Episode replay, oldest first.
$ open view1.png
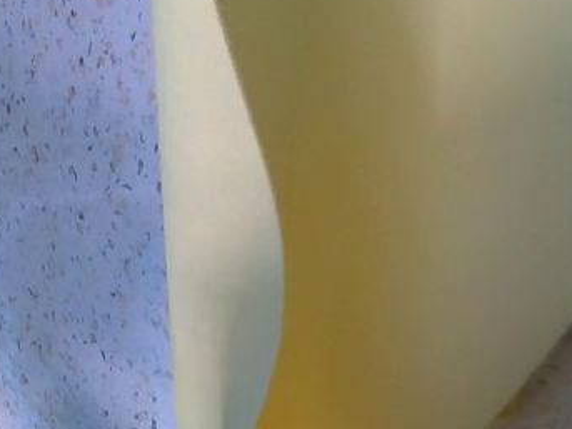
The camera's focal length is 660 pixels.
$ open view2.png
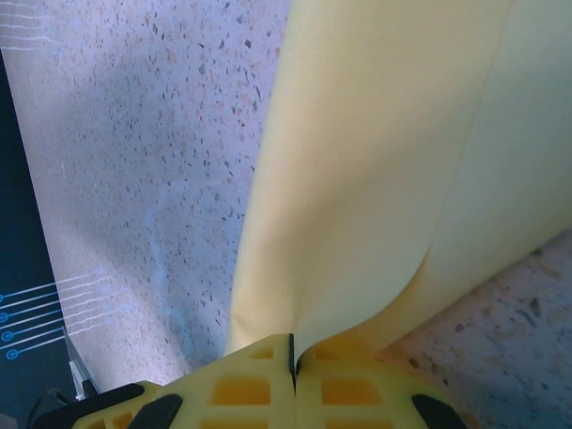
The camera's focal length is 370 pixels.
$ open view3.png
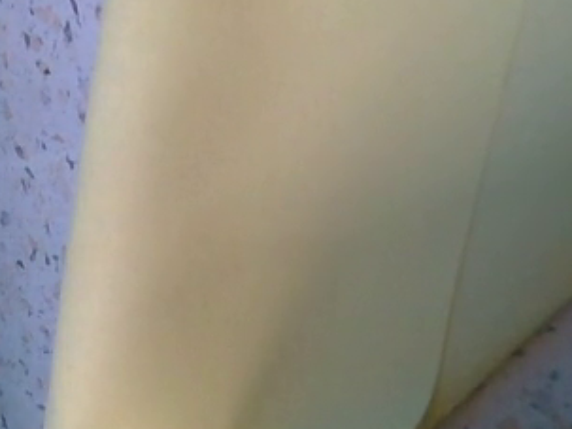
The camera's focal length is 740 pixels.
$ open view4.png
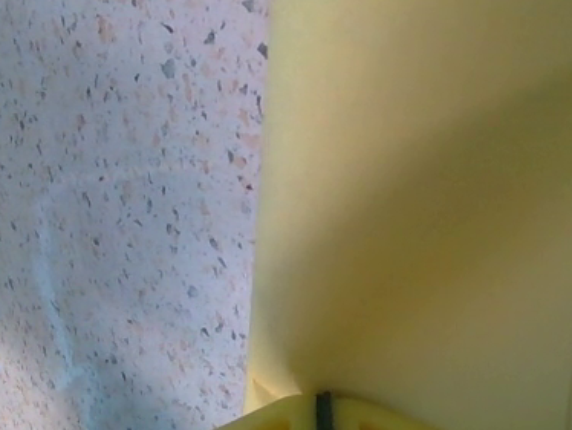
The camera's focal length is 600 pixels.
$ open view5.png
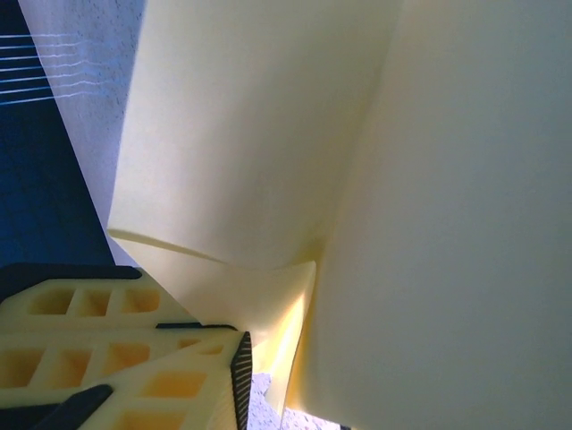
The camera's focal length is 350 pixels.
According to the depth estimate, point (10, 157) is 24.1 inches from the camera.
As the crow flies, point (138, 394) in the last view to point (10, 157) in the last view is 28.8 inches.
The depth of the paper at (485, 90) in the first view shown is 3.0 inches.
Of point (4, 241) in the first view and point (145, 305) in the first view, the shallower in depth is point (145, 305) in the first view.
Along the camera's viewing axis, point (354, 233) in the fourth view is 3.1 inches out.
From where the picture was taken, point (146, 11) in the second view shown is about 5.8 inches away.
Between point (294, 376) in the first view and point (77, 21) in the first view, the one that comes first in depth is point (294, 376) in the first view.
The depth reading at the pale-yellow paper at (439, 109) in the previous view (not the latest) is 2.6 inches.
